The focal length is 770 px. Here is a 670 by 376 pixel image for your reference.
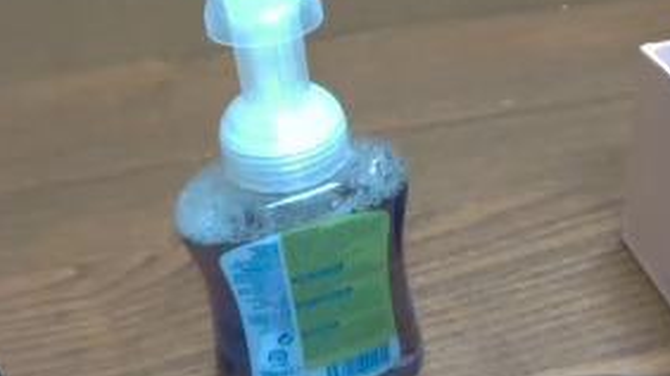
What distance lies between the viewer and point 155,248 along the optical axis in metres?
0.413

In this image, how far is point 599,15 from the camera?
0.593 m

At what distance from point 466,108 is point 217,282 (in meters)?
0.278

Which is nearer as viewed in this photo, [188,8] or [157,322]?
[157,322]

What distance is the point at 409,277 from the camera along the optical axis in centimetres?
37.1

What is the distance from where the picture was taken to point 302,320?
0.277 m

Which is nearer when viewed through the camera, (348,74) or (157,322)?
(157,322)

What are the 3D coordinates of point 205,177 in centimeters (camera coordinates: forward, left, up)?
(27.2, 4.4, 0.4)

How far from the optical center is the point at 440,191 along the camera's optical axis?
1.395 feet

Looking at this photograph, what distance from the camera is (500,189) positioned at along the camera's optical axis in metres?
0.421

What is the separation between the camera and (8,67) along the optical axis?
0.609 m

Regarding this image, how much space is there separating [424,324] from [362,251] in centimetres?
8.8

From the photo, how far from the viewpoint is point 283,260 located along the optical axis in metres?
0.260

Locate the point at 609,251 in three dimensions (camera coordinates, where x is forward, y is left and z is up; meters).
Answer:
(0.367, -0.133, -0.030)

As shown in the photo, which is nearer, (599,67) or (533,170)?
(533,170)

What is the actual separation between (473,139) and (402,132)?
0.045 m

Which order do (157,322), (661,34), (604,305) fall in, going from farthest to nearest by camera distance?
(661,34) → (157,322) → (604,305)

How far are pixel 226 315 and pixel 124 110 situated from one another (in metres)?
0.313

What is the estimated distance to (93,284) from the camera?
1.297ft

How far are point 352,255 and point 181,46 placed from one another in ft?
1.283

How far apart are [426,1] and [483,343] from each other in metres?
0.355

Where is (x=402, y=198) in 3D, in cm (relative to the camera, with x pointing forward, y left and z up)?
(27.2, -2.4, -0.3)

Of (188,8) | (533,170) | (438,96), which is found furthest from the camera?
(188,8)
